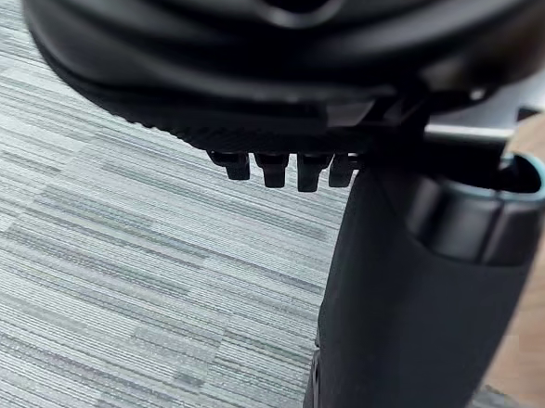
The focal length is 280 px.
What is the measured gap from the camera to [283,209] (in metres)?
0.629

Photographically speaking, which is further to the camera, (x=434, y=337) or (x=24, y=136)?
(x=24, y=136)

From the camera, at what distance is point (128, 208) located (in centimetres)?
60.8

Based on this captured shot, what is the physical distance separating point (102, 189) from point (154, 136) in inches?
7.05

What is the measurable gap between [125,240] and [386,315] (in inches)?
23.92

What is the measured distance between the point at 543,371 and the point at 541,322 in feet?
0.397

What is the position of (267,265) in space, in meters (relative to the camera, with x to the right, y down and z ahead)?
(-0.009, 0.125, 0.554)

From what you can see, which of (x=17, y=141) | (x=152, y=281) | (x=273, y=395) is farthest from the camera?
(x=17, y=141)

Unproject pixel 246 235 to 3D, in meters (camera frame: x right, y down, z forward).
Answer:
(-0.055, 0.068, 0.588)

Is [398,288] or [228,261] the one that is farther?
[228,261]

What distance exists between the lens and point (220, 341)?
1.569 feet

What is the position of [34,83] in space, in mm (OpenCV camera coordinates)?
(-634, -321, 789)

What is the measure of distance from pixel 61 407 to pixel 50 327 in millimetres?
127

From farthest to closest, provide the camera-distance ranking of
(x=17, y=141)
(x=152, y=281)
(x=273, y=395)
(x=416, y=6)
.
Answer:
(x=17, y=141) > (x=152, y=281) > (x=273, y=395) > (x=416, y=6)

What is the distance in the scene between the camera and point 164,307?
0.504 metres

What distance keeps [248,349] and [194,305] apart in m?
0.125

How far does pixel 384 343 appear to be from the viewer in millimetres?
51

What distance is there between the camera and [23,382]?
436 mm

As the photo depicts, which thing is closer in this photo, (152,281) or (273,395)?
(273,395)

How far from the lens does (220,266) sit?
0.550 meters

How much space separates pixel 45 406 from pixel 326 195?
0.623 meters

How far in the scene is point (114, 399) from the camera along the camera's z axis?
1.412 feet

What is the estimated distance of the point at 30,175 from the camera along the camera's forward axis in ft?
2.086
